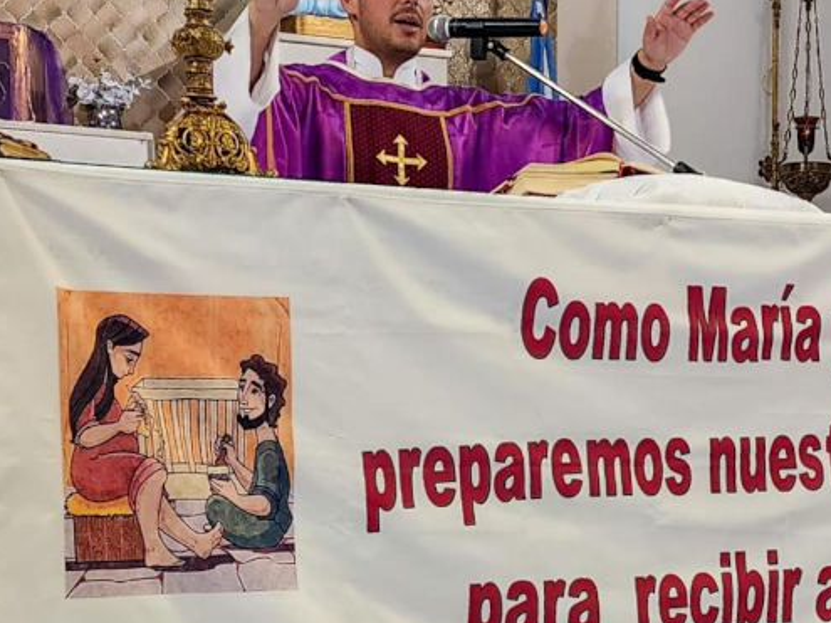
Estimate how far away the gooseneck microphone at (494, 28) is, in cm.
282.6
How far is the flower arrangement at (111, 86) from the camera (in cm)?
567.2
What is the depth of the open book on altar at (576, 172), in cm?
290.0
